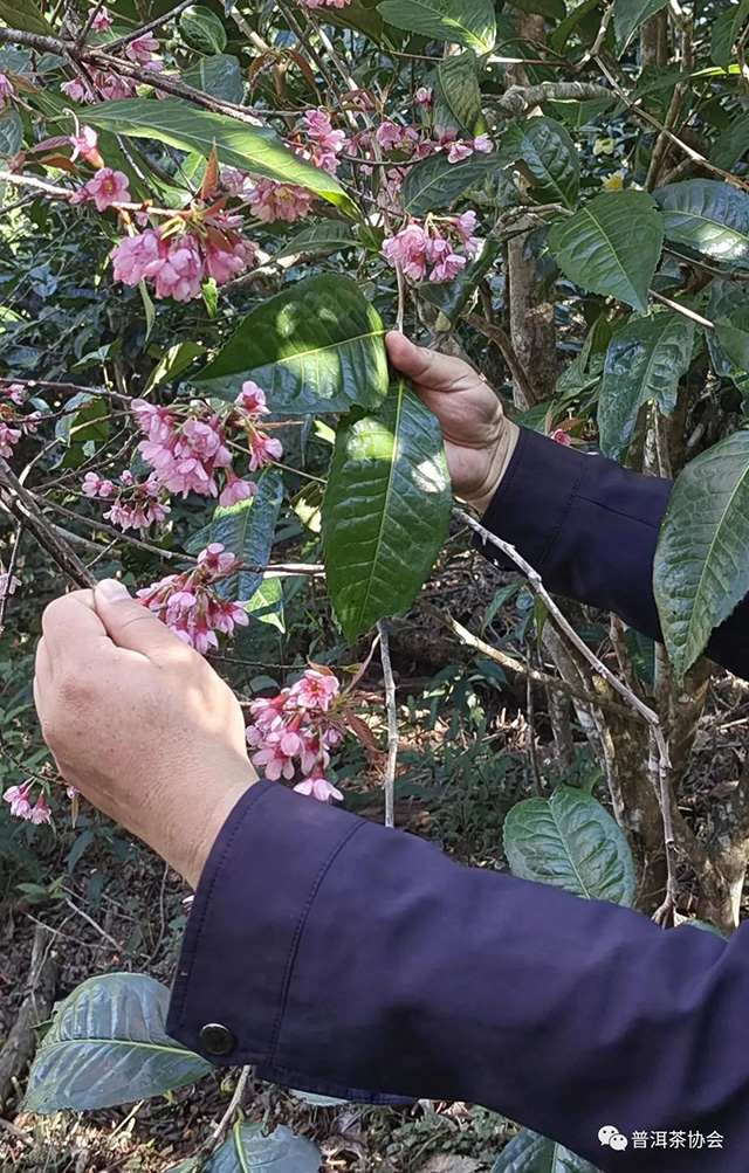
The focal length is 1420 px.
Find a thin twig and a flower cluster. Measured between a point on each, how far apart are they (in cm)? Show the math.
Thin twig: pixel (391, 723), depth ~ 77.2 cm
Flower cluster: pixel (205, 443), depth ~ 71.7 cm
Offset in the image plane ~ 17.4 cm
Depth offset = 77.2 - 71.7 = 5.5 cm
Straight-line distance = sqrt(offset in the image plane**2 + depth offset**2) = sqrt(17.4**2 + 5.5**2) = 18.2 cm
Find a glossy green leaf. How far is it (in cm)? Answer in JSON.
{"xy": [218, 135], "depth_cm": 64.0}
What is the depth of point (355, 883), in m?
0.596
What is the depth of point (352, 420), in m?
0.675
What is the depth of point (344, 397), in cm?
65.8
